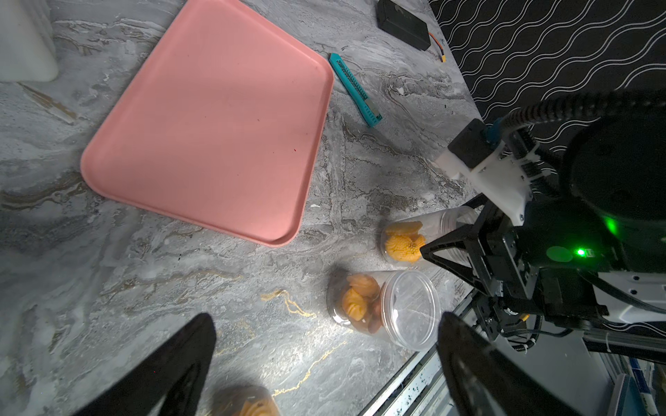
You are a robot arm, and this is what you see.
How far forward, along the gripper's axis, is the jar at (x=387, y=304) from the tips of the jaws? Answer in a sentence.
It's 83 mm.
Is the jar at (x=387, y=304) leftward or rightward of the gripper? Tell me briefly.
Right, as far as I can tell.
